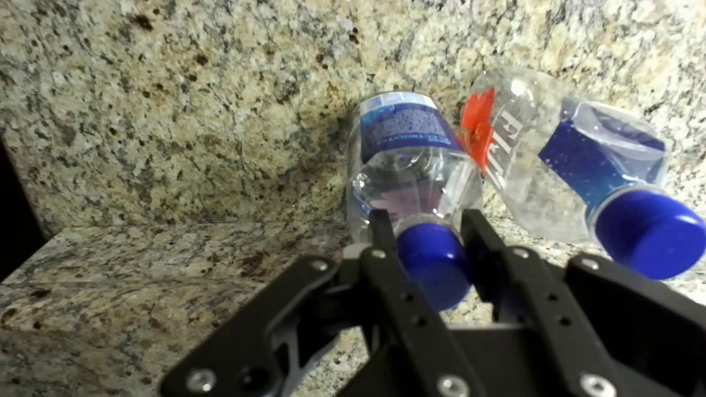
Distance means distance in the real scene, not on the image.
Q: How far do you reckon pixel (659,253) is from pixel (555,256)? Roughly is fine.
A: 6 inches
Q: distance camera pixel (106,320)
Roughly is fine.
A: 9 inches
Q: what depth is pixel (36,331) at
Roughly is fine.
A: 9 inches
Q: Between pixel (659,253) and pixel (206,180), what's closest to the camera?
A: pixel (659,253)
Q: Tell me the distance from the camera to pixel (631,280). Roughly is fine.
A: 4 inches
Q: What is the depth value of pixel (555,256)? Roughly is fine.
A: 11 inches
